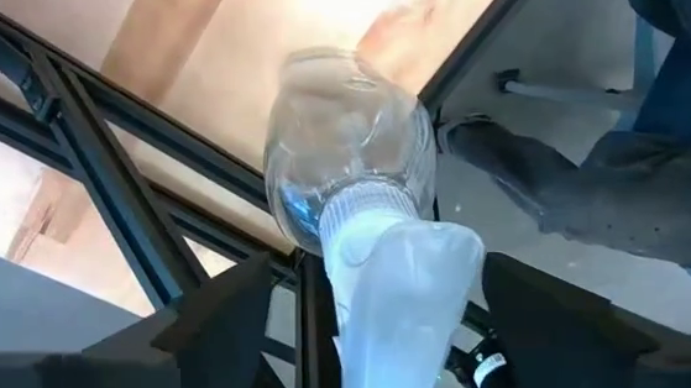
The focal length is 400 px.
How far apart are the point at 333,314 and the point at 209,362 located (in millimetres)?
173

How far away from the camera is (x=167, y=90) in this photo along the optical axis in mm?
304

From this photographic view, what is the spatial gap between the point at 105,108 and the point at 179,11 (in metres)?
0.088

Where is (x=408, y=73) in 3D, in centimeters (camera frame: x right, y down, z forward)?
(5.1, -9.7, 32.5)

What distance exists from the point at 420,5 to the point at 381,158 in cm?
19.9

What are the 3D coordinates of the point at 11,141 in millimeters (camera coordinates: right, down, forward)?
(-252, -40, 298)

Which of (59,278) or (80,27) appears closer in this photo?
(80,27)

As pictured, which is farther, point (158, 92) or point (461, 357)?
point (461, 357)

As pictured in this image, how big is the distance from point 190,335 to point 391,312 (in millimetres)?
42

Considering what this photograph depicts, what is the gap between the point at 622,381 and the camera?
60mm

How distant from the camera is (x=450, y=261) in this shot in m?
0.084

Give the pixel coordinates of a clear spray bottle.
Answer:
[345,146]

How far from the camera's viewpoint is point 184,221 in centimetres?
34.2

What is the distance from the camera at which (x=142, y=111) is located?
301mm

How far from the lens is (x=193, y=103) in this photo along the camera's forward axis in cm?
31.2

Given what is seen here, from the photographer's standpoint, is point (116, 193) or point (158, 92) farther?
point (158, 92)

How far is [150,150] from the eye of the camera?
1.070ft

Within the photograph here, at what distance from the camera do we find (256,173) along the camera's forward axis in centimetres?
34.2
